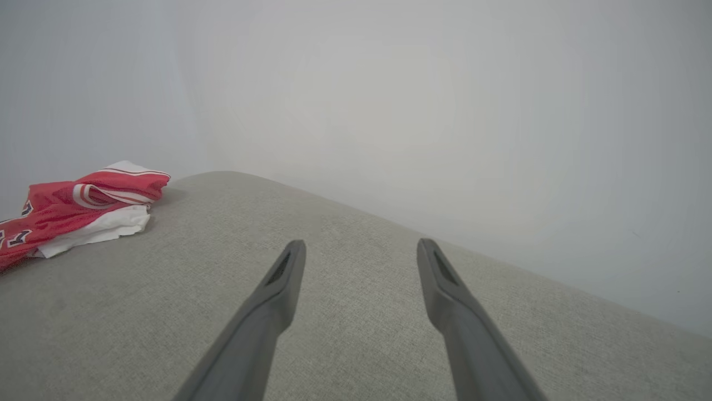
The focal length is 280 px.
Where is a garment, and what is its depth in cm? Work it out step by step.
Location: (83, 208)
Endpoints: (73, 181), (90, 243)
Span in pixels = sqrt((90 - 73)^2 + (243 - 181)^2) = 64 px
Real span: about 8.0 cm
Depth = focal length * real span / span in pixels = 280 * 8.0 / 64 = 35.0 cm
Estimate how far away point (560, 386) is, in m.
0.200
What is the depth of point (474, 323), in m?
0.071
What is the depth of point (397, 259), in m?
0.321
